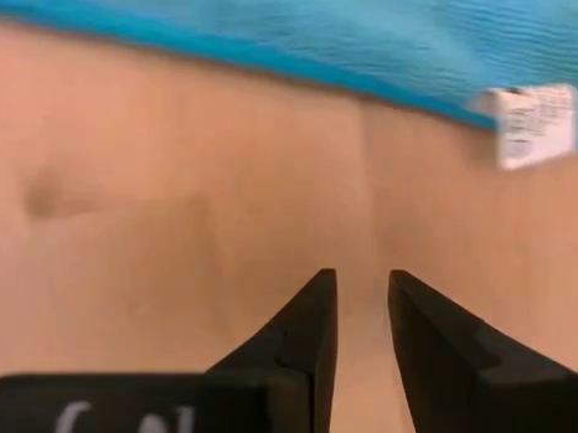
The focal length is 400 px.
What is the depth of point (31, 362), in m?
0.116
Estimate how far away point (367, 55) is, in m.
0.107
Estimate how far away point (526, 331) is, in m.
0.126
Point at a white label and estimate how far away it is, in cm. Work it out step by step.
Position in the image: (535, 123)
Endpoints: (526, 85), (532, 163)
Size in the image = √((532 - 526)² + (163 - 85)²) = 78 px
True size ≈ 2.1 cm
Distance from the camera = focal length · true size / size in the image = 400 · 2.1 / 78 = 10.8 cm
